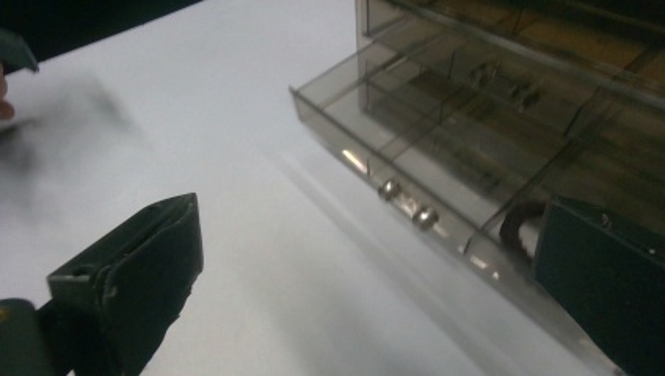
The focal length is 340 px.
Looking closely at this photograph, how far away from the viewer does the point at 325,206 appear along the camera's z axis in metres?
0.24

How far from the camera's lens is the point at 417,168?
0.26 metres

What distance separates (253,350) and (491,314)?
13.4cm

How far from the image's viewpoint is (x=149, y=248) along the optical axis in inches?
2.61

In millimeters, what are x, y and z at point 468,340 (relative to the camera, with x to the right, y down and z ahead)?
(72, 82, 180)

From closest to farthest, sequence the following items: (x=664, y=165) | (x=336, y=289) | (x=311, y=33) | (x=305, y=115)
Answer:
(x=664, y=165) → (x=336, y=289) → (x=305, y=115) → (x=311, y=33)

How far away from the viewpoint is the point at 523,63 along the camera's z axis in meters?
0.17

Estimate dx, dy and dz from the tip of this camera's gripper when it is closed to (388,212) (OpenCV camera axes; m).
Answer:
(0.030, 0.011, 0.124)

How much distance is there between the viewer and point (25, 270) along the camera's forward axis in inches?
9.30

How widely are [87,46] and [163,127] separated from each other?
0.777ft

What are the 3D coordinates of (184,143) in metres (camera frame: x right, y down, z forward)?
(-0.131, -0.039, 0.302)

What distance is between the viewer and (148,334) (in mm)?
65

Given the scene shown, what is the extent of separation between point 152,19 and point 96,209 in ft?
1.16

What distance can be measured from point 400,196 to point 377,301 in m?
0.06

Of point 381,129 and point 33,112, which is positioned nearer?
point 381,129

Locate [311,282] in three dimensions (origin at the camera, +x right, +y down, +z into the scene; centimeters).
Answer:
(-1.3, 5.9, 21.0)

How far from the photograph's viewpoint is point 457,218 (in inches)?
6.26

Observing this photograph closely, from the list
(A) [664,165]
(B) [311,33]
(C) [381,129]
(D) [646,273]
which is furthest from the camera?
(B) [311,33]

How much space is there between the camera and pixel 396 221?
23.1cm

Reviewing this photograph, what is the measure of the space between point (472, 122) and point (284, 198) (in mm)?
138

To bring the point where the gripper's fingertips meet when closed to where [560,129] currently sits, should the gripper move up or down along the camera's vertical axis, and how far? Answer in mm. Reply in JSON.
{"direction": "up", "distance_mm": 36}

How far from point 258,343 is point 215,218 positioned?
0.10 m

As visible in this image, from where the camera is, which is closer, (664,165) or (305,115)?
(664,165)

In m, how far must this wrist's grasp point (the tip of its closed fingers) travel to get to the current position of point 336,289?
0.11

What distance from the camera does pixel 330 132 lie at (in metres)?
0.22

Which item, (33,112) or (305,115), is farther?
(33,112)

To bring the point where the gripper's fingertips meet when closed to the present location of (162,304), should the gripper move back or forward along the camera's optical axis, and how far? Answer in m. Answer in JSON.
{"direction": "back", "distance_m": 0.042}
